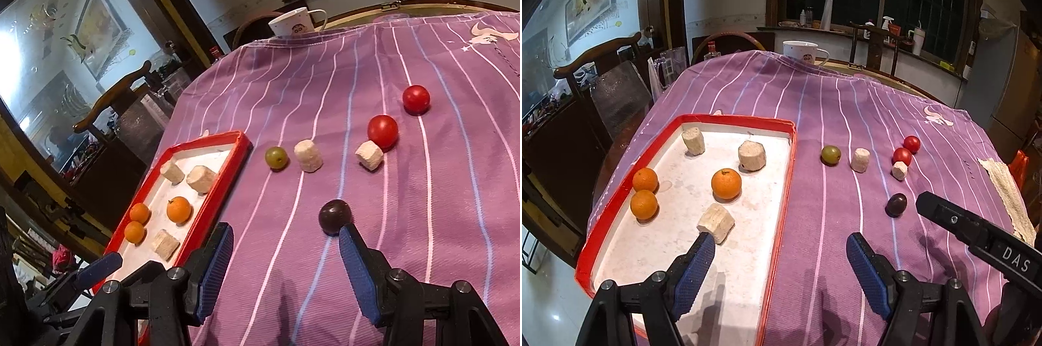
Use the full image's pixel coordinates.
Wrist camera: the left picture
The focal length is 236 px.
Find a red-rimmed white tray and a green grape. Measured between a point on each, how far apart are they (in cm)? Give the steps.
Red-rimmed white tray: at (208, 211), depth ~ 23.6 cm
Green grape: at (276, 157), depth ~ 25.4 cm
Gap across the image ~ 9.1 cm
Depth gap = 25.4 - 23.6 = 1.8 cm
Straight-line distance = sqrt(gap across the image**2 + depth gap**2) = sqrt(9.1**2 + 1.8**2) = 9.3 cm
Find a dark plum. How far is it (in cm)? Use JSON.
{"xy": [335, 216], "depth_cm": 16.9}
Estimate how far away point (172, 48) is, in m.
1.376
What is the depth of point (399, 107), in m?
0.237
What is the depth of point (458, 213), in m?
0.135
